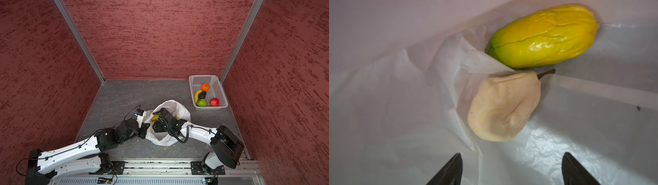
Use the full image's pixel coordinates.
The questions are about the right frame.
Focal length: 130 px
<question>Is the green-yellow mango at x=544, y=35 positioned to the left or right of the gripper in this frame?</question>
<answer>right</answer>
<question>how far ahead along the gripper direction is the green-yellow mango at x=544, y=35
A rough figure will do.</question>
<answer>3in</answer>
